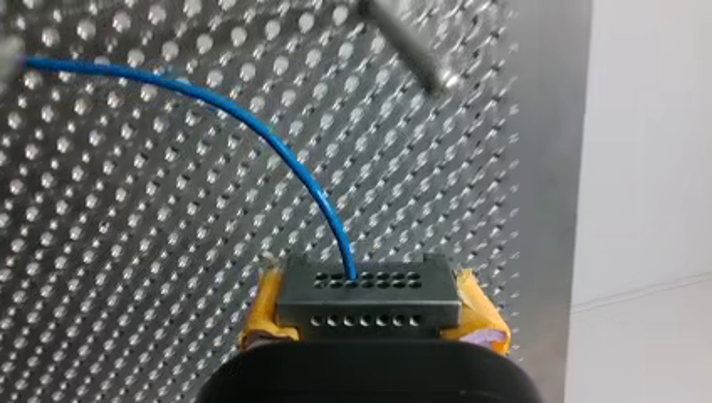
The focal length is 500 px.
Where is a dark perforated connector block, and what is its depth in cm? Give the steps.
Position in the image: (398, 304)
Edges: (279, 297), (457, 297)
Size in the image = 457 - 279 = 178 px
Actual size ≈ 4.0 cm
Distance = focal length * actual size / size in the image = 500 * 4.0 / 178 = 11.2 cm
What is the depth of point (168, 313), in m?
0.387
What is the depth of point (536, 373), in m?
0.474
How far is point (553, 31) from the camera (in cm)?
31.3
